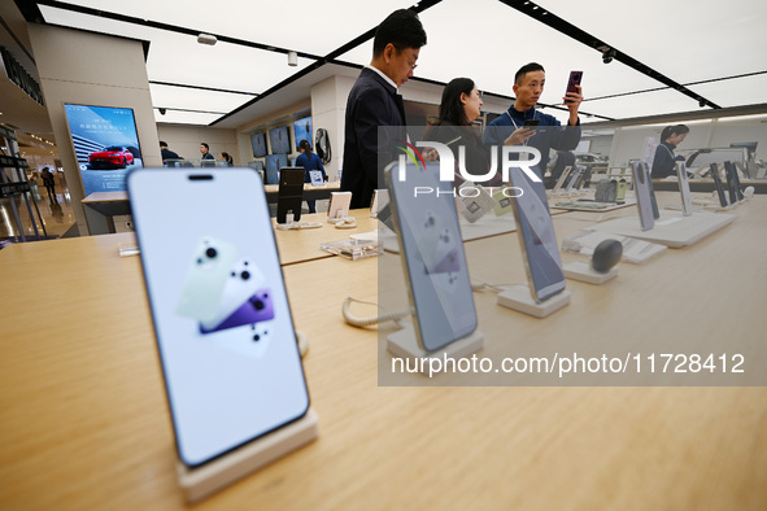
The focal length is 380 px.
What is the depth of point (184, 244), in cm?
20.1
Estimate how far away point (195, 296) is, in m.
0.20
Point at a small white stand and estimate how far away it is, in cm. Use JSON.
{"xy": [247, 458], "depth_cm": 20.0}
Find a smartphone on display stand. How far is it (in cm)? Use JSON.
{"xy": [218, 308], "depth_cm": 20.5}
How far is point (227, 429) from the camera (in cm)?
20.0
